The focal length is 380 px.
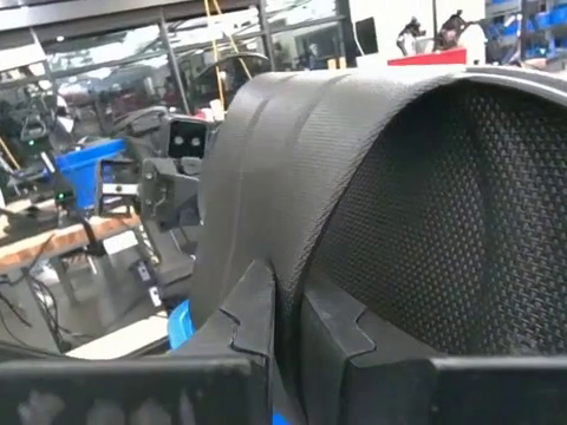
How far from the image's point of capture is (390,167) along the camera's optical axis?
0.146m

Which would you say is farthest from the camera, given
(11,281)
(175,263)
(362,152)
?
(11,281)

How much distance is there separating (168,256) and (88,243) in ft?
3.178

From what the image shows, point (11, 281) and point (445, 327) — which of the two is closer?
point (445, 327)

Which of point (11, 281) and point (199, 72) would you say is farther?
point (199, 72)

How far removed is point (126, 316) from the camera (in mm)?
1833

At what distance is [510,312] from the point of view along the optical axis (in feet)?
0.406

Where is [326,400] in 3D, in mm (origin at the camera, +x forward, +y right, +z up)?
(73, 8, -35)

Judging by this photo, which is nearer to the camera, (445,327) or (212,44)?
(445,327)

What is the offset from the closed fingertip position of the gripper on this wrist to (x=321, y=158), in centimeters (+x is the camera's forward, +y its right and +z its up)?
(-1.4, 0.7, 3.1)

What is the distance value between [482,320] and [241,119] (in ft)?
0.350

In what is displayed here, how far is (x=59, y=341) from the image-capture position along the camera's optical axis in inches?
63.44

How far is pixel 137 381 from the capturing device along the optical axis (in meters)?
0.035

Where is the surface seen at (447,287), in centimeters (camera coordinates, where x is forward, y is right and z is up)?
(13.5, 5.5, -2.5)

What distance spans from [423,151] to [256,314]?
0.312 ft

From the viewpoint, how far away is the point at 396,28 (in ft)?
12.979

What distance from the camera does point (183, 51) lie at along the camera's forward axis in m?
4.533

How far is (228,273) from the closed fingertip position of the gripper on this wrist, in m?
0.027

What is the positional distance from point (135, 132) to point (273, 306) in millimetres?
396

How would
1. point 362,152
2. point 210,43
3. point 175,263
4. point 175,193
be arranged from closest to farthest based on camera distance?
1. point 362,152
2. point 175,193
3. point 175,263
4. point 210,43

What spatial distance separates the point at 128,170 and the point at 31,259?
1.364 m

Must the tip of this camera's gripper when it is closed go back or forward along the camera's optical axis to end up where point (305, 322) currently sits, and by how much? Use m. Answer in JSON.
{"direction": "back", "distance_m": 0.025}

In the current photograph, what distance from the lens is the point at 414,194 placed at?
0.145 meters

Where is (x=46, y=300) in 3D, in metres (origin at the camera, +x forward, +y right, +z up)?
(1.580, -1.021, -0.380)

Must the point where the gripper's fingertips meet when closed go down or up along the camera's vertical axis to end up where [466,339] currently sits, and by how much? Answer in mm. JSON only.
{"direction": "down", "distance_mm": 23}

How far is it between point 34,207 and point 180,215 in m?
1.729

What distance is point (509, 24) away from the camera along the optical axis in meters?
3.974
